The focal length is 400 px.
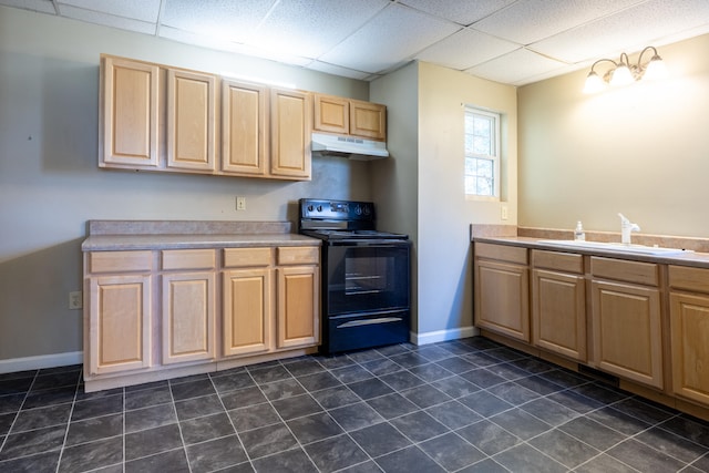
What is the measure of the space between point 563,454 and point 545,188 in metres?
2.44

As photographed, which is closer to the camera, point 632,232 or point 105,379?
point 105,379

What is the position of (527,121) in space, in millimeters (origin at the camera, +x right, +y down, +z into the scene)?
(1607, -1068, 3740)

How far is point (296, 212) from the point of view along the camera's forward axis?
3484mm

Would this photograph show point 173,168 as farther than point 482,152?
No

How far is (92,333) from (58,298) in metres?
0.69

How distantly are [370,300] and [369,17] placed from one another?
6.49ft

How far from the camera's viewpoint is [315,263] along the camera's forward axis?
9.75 ft

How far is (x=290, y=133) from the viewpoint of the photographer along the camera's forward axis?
3.14 m

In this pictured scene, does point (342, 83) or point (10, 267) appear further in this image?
point (342, 83)

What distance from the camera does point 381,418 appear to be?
207 cm

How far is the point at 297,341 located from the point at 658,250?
2.42 metres

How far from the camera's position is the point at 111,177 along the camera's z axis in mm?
2846

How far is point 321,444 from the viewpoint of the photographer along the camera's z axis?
1822 mm

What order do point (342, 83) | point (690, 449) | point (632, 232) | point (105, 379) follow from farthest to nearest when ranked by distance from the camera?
point (342, 83) > point (632, 232) > point (105, 379) > point (690, 449)

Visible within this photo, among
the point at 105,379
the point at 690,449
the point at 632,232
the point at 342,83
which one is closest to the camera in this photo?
the point at 690,449

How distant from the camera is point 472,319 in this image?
11.7ft

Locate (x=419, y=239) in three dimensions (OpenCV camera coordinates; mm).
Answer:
(525, 27, 3270)

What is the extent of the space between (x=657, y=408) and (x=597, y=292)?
0.68 m

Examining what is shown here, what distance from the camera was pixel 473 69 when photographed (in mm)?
3400

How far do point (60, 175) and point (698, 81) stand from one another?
13.9ft

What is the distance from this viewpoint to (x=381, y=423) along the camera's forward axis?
2.01 meters

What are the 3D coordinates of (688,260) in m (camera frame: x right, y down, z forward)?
(1.73, 0.13, 2.09)
